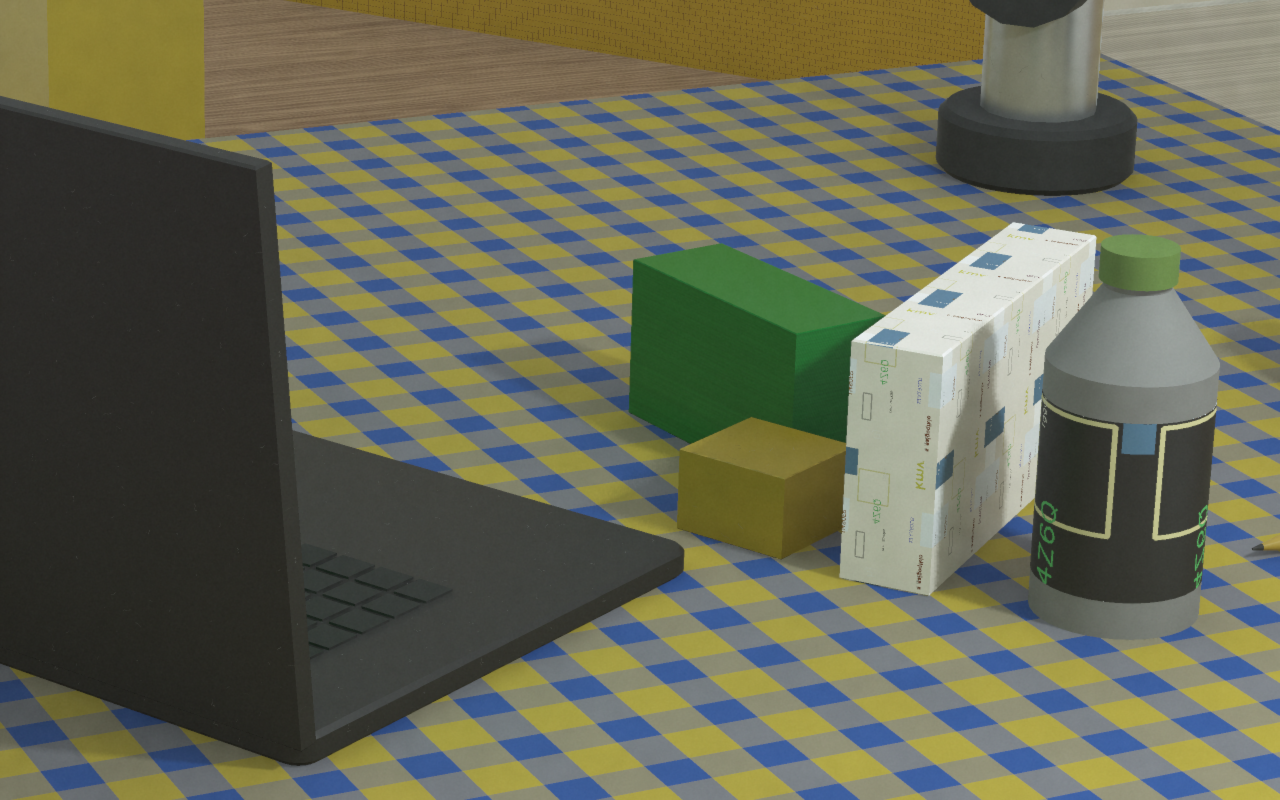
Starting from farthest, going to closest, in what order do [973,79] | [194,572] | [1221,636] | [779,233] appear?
[973,79] > [779,233] > [1221,636] > [194,572]

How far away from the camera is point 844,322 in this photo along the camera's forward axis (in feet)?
5.205

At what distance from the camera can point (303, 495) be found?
5.069 feet

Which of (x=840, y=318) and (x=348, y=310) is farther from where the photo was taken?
(x=348, y=310)

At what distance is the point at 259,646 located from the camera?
1318mm

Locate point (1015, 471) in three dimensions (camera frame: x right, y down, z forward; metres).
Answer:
(0.154, 0.029, 1.568)

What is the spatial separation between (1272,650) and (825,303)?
0.859 feet

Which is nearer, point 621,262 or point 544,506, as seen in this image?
point 544,506

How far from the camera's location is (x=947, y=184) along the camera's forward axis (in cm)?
203.6

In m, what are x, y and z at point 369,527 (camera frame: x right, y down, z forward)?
(-0.107, 0.050, 1.514)

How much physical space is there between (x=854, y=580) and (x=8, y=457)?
1.132 feet

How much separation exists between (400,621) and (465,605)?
0.095 ft

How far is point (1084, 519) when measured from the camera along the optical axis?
1.449 metres

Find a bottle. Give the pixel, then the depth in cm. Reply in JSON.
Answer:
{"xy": [1125, 454], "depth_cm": 143.6}

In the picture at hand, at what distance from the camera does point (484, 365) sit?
1738 mm

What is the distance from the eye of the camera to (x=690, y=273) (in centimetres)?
164.3

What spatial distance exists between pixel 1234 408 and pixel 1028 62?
1.179 feet

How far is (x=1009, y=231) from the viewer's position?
5.302ft
